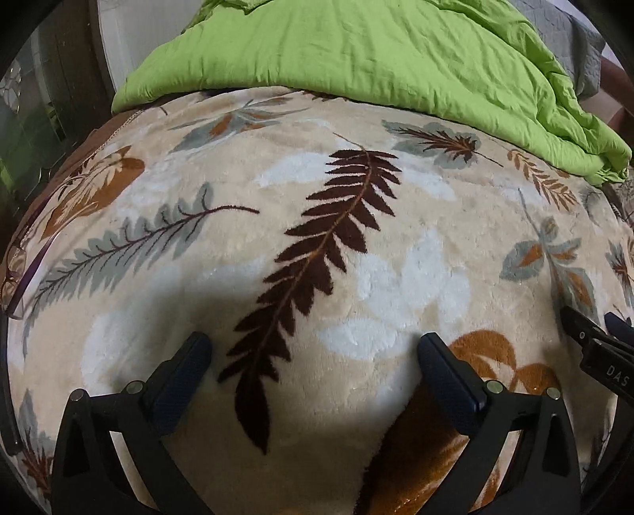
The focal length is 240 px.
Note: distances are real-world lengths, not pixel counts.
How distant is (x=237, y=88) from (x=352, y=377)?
414 millimetres

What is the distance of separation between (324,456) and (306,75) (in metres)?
0.407

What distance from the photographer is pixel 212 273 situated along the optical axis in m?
0.121

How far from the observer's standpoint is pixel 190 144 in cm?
20.9

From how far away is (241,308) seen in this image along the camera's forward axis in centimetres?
11.2

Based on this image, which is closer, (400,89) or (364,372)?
(364,372)

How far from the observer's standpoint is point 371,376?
0.097 meters

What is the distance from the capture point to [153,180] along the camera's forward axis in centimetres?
17.8

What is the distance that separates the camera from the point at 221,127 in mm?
228

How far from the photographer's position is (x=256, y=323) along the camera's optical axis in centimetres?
10.9

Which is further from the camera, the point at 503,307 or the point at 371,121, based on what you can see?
the point at 371,121

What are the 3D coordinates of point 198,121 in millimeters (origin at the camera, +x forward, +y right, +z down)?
(240, -145, -177)

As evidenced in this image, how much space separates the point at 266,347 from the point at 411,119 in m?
0.332

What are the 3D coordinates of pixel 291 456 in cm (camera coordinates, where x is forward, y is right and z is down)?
(7.4, -0.9, 7.5)

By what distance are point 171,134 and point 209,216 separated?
7.30 inches

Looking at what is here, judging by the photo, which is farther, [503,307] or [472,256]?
[472,256]

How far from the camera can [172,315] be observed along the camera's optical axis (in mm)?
107

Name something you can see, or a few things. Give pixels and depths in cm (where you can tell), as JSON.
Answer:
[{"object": "beige fleece blanket", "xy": [416, 221], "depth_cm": 15.5}, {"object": "crumpled lime green duvet", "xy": [356, 47]}]
